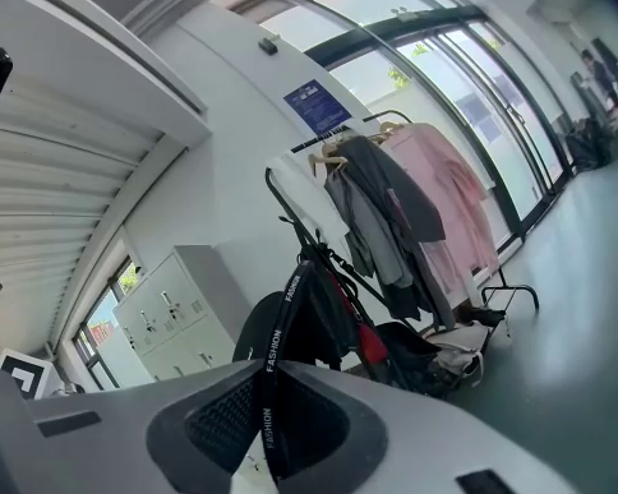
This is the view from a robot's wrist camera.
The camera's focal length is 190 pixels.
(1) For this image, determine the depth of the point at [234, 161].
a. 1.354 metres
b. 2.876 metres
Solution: a
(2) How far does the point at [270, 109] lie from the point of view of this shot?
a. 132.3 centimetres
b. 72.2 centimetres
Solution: a
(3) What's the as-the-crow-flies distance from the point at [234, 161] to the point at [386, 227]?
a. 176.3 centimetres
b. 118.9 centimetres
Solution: b
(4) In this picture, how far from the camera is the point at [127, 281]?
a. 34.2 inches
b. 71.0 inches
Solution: b
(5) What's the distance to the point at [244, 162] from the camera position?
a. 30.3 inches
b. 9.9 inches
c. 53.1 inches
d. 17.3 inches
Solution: c
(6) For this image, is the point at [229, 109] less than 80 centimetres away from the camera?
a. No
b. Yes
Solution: a
